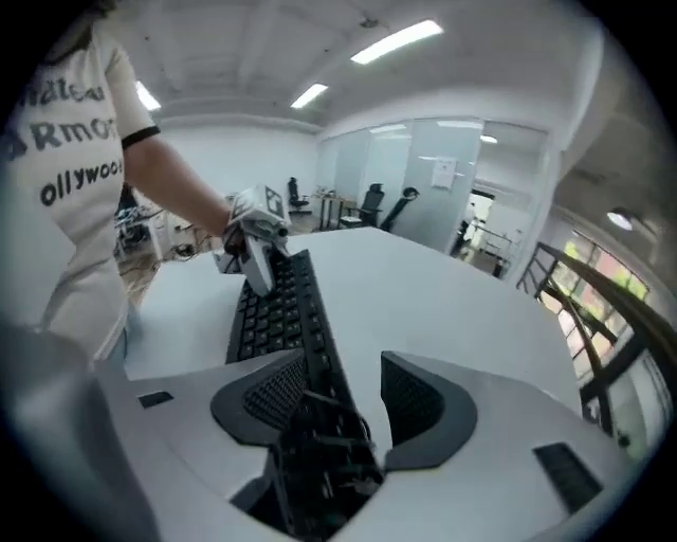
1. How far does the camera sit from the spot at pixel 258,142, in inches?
Depth: 150.0 in.
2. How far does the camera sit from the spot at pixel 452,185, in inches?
Depth: 76.5 in.
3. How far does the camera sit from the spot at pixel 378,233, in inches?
Depth: 35.3 in.
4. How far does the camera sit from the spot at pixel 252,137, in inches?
Depth: 142.6 in.
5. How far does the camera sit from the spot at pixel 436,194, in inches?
Depth: 86.0 in.
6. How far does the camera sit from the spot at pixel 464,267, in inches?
Depth: 23.8 in.
